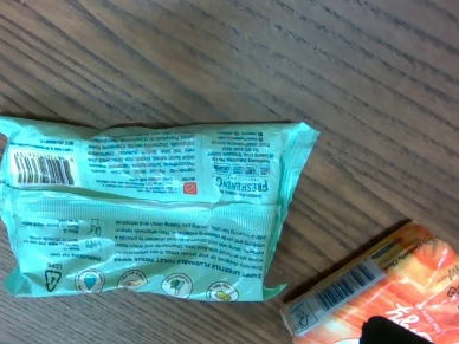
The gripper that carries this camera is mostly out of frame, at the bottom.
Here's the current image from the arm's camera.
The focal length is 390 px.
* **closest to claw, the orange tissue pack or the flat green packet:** the flat green packet
